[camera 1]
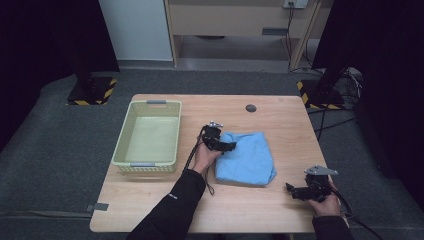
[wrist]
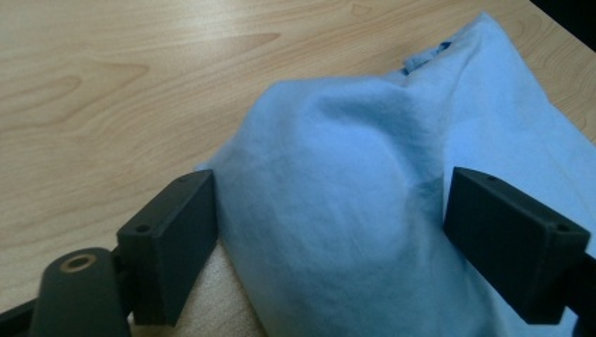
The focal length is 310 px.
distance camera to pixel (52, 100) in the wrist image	110mm
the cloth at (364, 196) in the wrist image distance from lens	65mm
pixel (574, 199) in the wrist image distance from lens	112mm
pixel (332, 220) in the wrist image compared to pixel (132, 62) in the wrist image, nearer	Pixel (332, 220) in the wrist image
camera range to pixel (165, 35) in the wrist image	142mm
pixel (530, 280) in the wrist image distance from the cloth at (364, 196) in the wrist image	39mm
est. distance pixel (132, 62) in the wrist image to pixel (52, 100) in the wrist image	34mm
